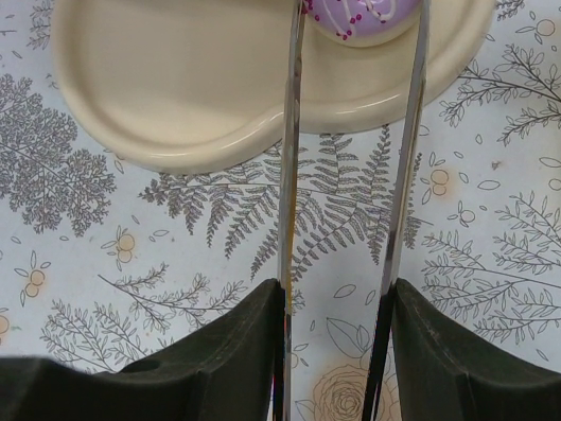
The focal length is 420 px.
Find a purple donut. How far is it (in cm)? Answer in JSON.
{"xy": [358, 11], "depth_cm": 18.5}
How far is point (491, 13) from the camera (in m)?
0.206
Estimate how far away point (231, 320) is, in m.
0.103
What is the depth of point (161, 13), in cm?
24.1
